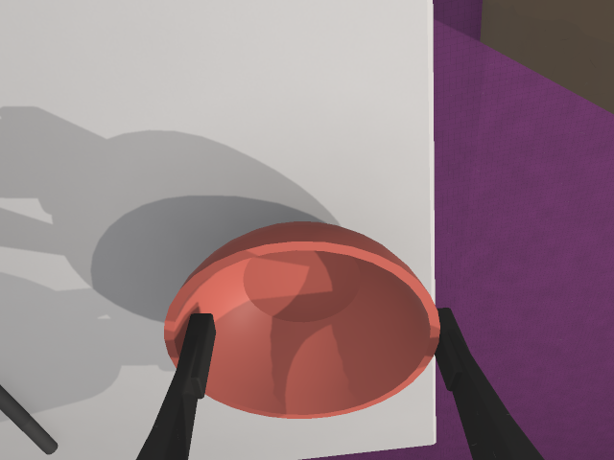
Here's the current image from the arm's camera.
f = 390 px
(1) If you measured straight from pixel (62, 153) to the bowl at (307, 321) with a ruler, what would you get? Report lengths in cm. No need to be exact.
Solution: 11 centimeters.
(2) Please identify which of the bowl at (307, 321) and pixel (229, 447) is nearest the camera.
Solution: The bowl at (307, 321).
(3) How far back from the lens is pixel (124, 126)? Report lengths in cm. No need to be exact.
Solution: 12 centimeters.
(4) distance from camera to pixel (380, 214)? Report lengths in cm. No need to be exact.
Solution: 14 centimeters.
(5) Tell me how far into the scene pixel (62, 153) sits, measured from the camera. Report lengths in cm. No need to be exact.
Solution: 12 centimeters.
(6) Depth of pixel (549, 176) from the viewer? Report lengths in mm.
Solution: 1148 millimeters.
